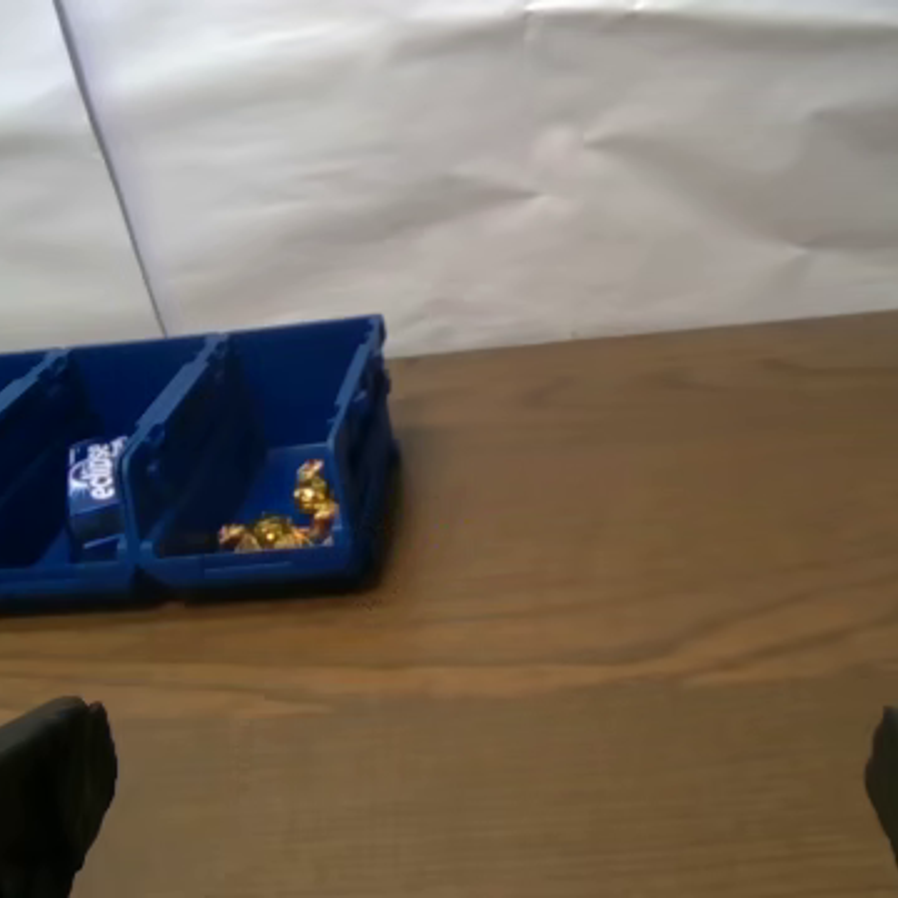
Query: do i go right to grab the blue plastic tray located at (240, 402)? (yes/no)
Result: no
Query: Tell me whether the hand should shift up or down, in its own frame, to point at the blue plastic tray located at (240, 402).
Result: down
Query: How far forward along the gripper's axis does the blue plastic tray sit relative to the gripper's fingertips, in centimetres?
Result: 35.8
